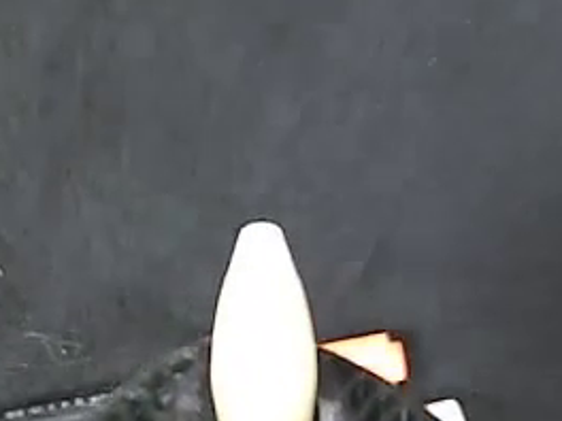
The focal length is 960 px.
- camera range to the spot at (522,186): 18.5 centimeters.
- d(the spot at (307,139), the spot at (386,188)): 1.8 centimeters.
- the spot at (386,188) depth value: 18.7 centimeters.
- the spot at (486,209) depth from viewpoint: 18.6 centimeters.
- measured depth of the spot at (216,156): 18.8 centimeters.
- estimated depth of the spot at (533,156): 18.4 centimeters.
